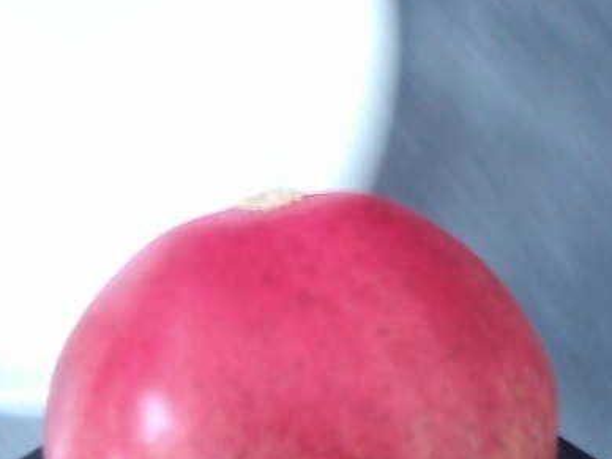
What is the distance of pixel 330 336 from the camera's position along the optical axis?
0.279 feet

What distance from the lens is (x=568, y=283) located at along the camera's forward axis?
0.203 metres

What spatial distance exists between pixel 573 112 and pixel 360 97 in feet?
0.197

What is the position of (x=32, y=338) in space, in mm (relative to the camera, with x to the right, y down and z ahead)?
(-80, 32, 206)

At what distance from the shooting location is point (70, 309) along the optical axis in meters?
0.209

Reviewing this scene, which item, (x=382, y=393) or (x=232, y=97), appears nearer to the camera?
(x=382, y=393)

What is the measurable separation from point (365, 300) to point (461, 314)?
0.014m

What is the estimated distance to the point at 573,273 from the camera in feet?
0.666

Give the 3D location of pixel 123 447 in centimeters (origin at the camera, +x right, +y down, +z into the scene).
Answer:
(-2.2, 2.6, 8.4)

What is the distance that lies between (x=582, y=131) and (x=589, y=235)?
0.029 m

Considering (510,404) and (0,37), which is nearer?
(510,404)

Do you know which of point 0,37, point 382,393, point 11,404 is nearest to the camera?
point 382,393

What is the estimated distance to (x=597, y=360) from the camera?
0.663ft

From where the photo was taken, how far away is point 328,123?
200 mm

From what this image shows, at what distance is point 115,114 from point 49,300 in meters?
0.058

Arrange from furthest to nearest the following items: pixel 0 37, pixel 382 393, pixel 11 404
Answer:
pixel 0 37 → pixel 11 404 → pixel 382 393

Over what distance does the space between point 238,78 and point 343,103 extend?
3.2cm

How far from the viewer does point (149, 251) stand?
0.104m

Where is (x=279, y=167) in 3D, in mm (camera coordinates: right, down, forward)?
(-7, -17, 203)

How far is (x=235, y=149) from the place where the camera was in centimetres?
20.7

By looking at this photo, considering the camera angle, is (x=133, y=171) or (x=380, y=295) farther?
(x=133, y=171)

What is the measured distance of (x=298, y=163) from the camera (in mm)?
202

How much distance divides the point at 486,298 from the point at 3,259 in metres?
0.162
